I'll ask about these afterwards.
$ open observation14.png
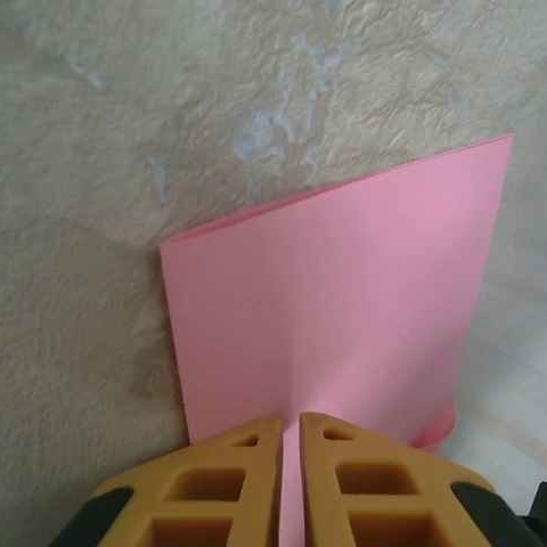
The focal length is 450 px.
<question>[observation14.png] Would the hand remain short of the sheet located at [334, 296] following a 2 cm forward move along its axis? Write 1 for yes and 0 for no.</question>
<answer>0</answer>
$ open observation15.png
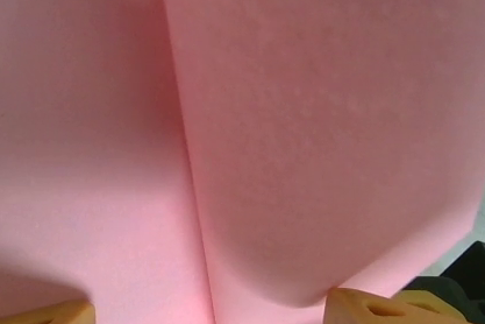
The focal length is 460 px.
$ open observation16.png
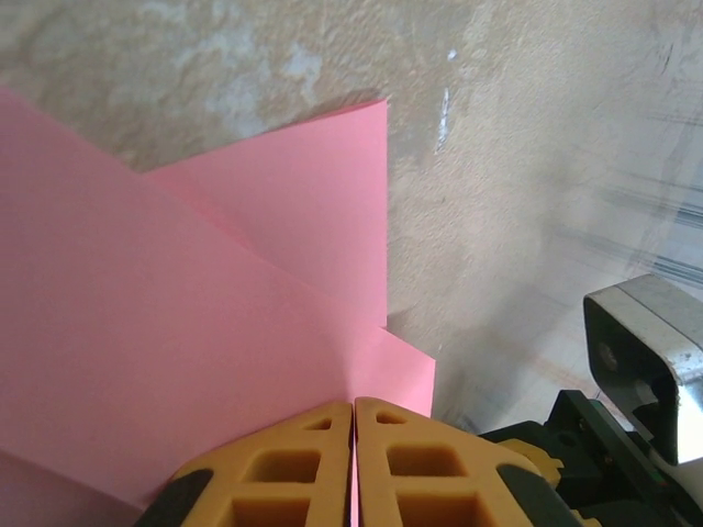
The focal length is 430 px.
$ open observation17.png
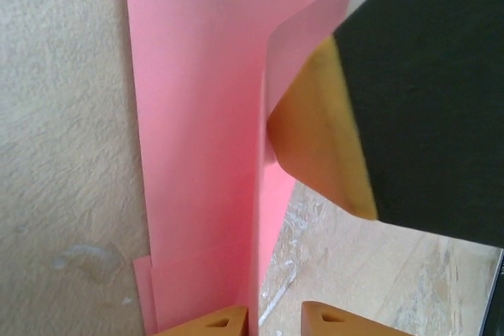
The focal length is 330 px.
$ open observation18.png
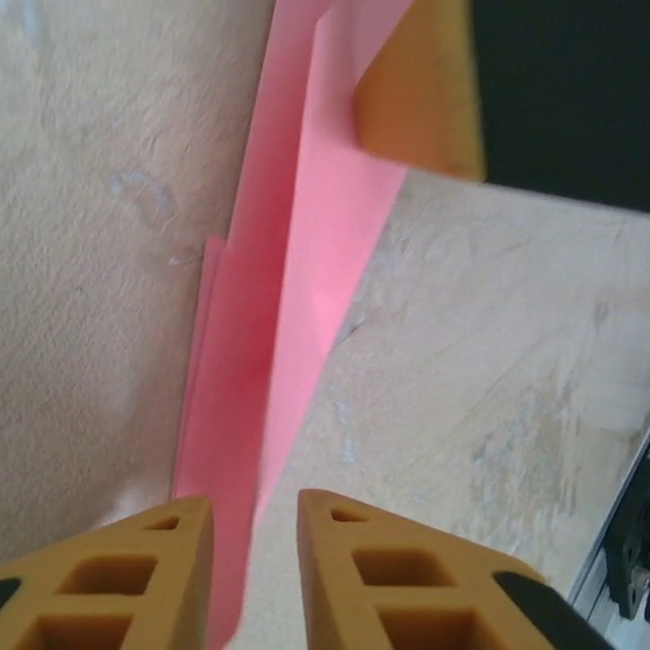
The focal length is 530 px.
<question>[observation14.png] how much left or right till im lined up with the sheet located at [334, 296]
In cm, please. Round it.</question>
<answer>1 to the right</answer>
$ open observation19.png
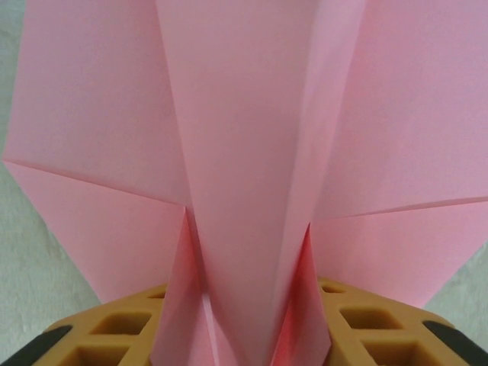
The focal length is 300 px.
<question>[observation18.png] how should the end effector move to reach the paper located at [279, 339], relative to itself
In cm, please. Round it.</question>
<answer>1 to the right, 1 up and 4 forward</answer>
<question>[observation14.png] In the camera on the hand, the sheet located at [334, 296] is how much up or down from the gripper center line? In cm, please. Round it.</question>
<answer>3 up</answer>
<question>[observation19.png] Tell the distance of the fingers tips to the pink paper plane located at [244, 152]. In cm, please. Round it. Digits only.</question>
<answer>4</answer>
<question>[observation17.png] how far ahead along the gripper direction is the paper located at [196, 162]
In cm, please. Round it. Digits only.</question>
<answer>2</answer>
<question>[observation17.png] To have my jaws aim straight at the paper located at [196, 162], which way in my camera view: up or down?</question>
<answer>up</answer>
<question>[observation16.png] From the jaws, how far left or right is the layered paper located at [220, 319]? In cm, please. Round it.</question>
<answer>2 to the left</answer>
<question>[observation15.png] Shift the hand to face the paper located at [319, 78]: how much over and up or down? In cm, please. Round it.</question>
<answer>2 to the right and 5 up</answer>
